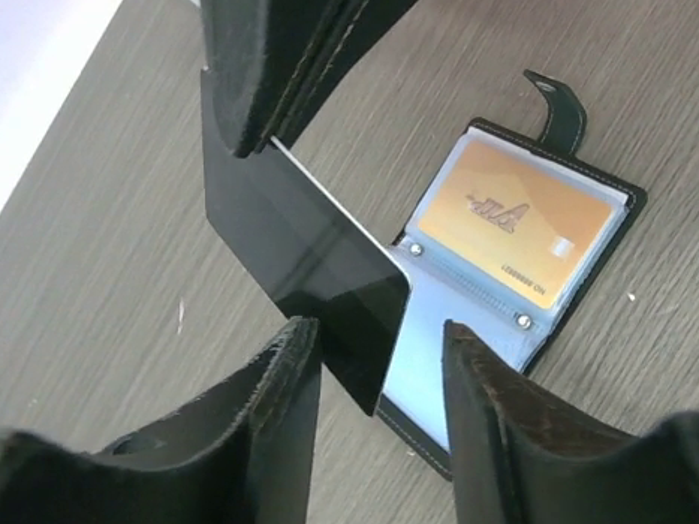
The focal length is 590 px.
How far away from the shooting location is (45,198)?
576 mm

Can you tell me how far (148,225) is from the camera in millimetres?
465

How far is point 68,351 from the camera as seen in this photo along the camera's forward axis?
0.48m

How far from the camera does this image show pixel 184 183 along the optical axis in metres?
0.45

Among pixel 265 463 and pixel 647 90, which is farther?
pixel 647 90

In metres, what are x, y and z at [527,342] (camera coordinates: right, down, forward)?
(0.079, 0.035, 0.255)

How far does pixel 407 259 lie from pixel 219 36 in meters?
0.20

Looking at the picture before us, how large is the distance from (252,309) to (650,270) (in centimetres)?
23.2

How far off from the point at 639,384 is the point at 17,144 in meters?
0.64

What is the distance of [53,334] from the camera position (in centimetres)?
50.2

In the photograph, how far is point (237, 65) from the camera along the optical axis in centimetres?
12.4

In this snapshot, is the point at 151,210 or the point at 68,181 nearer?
the point at 151,210

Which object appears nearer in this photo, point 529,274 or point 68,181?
point 529,274

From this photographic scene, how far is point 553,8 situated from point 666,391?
0.20m

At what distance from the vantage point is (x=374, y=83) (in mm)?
365

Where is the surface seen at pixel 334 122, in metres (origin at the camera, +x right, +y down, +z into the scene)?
(-0.009, -0.089, 0.377)

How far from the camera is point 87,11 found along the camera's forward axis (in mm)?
622

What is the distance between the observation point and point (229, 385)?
101 mm

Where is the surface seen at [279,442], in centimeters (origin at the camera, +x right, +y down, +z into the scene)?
(-1.0, 2.6, 8.4)

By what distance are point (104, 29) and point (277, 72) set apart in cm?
57.6

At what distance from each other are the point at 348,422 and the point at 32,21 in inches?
20.99

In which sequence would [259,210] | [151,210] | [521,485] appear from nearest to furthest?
1. [521,485]
2. [259,210]
3. [151,210]

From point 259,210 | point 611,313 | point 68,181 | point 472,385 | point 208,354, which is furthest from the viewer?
point 68,181
